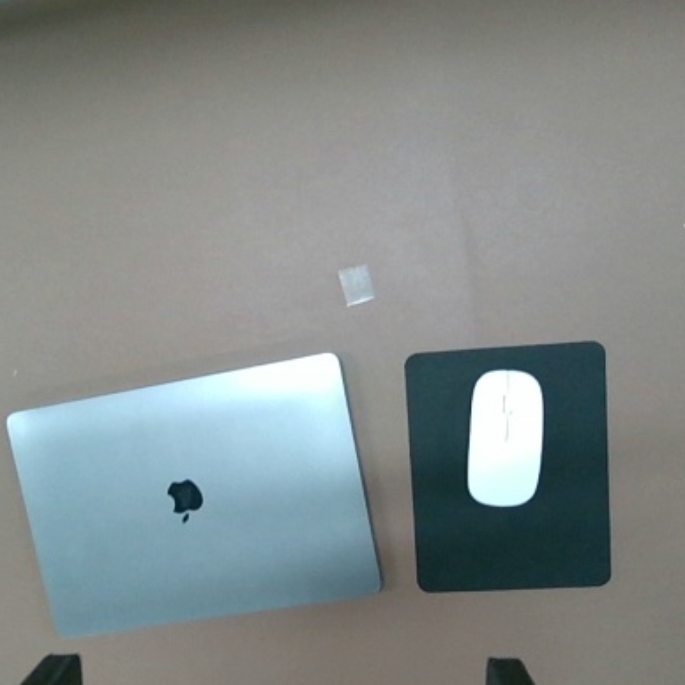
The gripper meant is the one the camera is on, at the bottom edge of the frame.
Query: How much lateral travel brings the tool tip in line with the white mouse at pixel [505, 424] in meters?
Result: 0.157 m to the right
Query: In a straight line, how far is the silver laptop at pixel [200, 496] from the fingertips in meters?
Result: approx. 0.439 m
Query: Looking down the gripper's axis, how far ahead of the tips is the small pale scrap at pixel [355, 283] in meters?
Result: approx. 0.420 m
Query: Up or down from the gripper's aim in the wrist cam: how far to the small pale scrap at pixel [355, 283] in meters?
Result: 0.136 m up
Query: I need the approach-axis distance from the fingertips to the white mouse at pixel [505, 424]. (Unit: meters)
Result: approx. 0.408 m
